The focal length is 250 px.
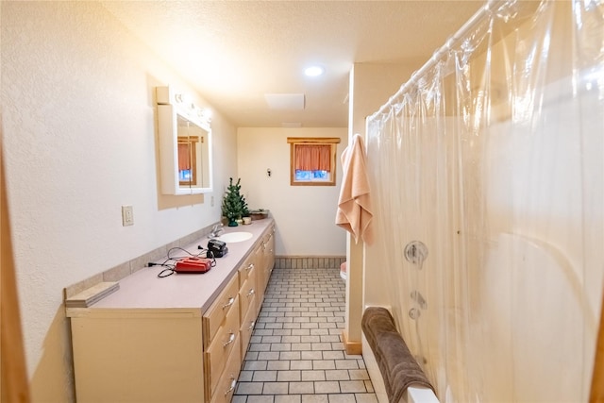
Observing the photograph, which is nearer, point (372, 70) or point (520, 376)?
point (520, 376)

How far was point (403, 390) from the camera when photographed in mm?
1058

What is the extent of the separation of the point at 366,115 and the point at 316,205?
2293 millimetres

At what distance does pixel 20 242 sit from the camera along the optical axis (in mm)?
881

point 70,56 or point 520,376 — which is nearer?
point 520,376

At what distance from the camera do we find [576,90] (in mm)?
590

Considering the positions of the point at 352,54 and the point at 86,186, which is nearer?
the point at 86,186

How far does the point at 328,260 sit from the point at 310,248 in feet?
1.19

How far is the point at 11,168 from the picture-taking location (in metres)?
0.86

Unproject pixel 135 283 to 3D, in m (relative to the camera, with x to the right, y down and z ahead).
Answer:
(-0.87, 0.43, 1.31)

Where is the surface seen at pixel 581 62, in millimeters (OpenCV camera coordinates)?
(644, -319, 579)

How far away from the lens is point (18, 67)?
89 cm

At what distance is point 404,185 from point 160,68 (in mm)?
1825

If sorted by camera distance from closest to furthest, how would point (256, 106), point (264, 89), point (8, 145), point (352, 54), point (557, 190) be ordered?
point (557, 190), point (8, 145), point (352, 54), point (264, 89), point (256, 106)

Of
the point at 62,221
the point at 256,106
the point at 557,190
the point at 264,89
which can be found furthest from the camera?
the point at 256,106

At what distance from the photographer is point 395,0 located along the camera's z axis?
49.4 inches

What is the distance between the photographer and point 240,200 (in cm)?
344

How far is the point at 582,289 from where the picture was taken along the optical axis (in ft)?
2.48

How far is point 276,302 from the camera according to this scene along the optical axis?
293 cm

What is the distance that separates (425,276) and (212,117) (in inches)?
106

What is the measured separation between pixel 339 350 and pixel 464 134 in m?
1.90

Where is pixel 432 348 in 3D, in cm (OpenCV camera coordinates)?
(63, 71, 122)

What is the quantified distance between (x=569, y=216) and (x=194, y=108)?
243cm
